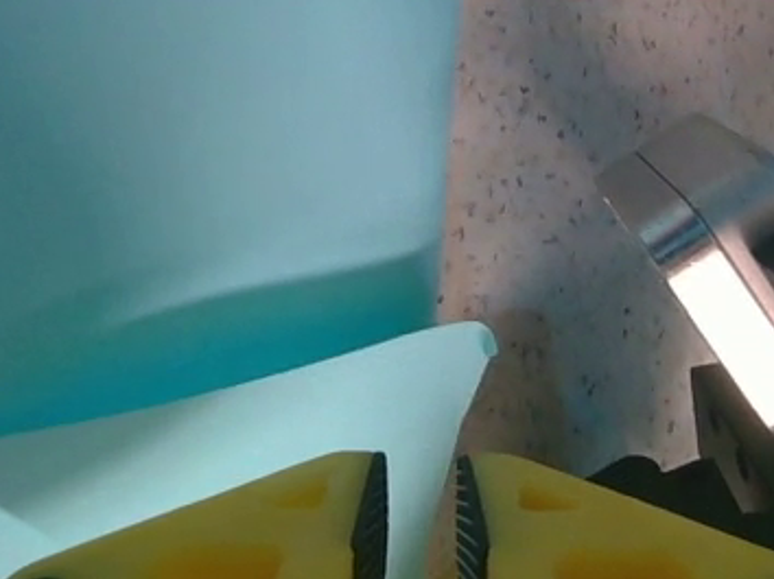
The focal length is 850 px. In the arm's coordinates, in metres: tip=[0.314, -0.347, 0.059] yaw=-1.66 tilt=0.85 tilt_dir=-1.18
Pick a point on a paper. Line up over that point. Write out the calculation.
Paper: pixel (149, 29)
Going straight down, the gripper lands at: (196, 383)
Error right in the picture ≈ -0.007 m
Error up in the picture ≈ 0.052 m
Picture right, in the arm's axes = (cos(yaw), sin(yaw)) = (cos(-1.66), sin(-1.66)) = (-0.089, -0.996)
Picture up, in the arm's axes = (-sin(yaw), cos(yaw)) = (0.996, -0.089)
Move = error right × picture right + error up × picture up = -0.007 × (-0.089, -0.996) + 0.052 × (0.996, -0.089) = (0.052, 0.002) m
Goal = tip + move = (0.314, -0.347) + (0.052, 0.002) = (0.366, -0.345) m
Length of the move = √(0.052² + 0.002²) = 0.052 m
Lined up already (within 0.02 m)? 0.052 ≥ 0.02, so no
